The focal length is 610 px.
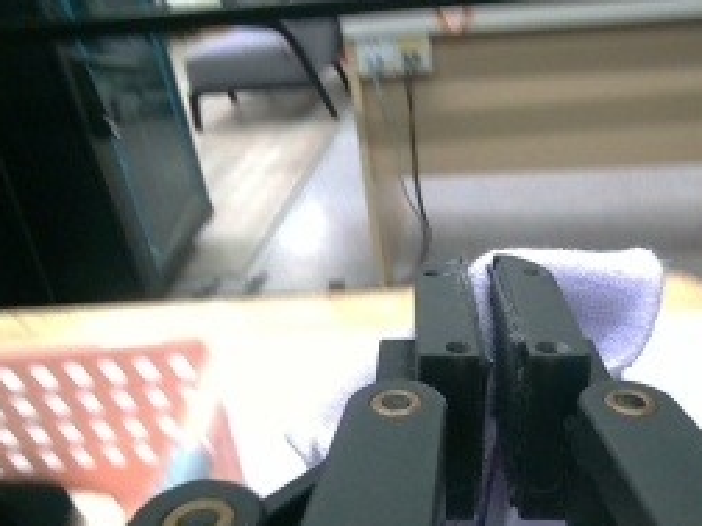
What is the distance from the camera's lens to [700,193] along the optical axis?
6.246 ft

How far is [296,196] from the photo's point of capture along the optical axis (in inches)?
93.68

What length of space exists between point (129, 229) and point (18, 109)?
360 millimetres

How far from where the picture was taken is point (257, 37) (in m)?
3.216

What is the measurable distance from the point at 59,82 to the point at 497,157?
974 millimetres

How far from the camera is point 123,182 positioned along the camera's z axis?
5.176 ft

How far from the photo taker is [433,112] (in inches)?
55.53

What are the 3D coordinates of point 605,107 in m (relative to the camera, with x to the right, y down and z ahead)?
(0.589, -0.362, 1.342)

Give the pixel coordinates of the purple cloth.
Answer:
[580,301]

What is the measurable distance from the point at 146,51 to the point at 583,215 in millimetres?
1413

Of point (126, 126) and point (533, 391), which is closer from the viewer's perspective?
point (533, 391)

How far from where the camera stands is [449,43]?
52.43 inches

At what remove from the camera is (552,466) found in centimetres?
7.5

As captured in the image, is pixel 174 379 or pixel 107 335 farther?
pixel 107 335

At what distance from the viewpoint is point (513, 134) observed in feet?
4.605

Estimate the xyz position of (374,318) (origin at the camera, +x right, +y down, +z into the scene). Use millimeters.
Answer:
(18, 39, 421)

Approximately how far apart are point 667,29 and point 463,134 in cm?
49.7

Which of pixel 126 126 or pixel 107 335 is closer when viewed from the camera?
pixel 107 335
